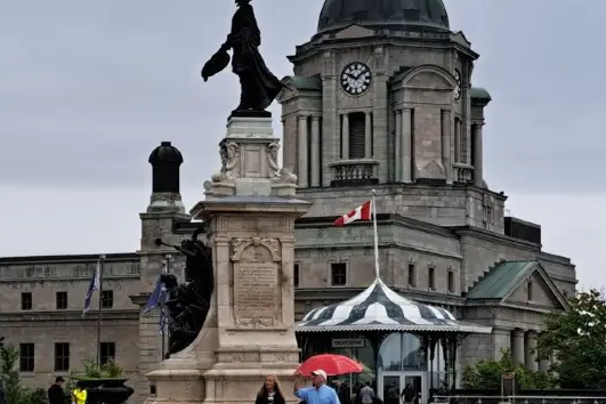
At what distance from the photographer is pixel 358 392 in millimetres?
56305

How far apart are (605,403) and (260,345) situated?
62.8 ft

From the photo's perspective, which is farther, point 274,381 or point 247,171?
point 247,171

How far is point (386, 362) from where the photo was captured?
73083mm

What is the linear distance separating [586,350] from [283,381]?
126 ft

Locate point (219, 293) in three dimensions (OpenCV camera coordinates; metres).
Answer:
(-2.03, 2.24, 43.90)

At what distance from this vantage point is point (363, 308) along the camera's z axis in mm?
58187

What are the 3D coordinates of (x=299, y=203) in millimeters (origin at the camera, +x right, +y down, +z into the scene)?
(-84, 42, 44087)

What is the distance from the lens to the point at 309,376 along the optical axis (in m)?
43.2

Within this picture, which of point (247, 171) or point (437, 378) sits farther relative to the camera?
point (437, 378)

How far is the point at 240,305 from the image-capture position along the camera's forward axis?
144 ft

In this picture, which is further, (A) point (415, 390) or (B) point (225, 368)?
(A) point (415, 390)

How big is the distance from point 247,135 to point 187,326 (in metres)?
5.04

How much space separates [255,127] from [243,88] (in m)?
1.24

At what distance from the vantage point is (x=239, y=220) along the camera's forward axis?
1729 inches

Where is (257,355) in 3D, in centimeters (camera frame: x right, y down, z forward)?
(-110, 370, 4351)

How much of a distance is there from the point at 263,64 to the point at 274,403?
20.3 m

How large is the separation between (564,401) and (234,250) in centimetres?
2073

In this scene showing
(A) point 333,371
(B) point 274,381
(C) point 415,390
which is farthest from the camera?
(C) point 415,390

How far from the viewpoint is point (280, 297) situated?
44200 mm

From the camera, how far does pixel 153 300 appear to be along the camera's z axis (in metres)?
54.0

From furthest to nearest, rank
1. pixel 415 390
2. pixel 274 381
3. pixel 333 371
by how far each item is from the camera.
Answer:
1. pixel 415 390
2. pixel 333 371
3. pixel 274 381

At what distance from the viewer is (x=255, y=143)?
148 feet
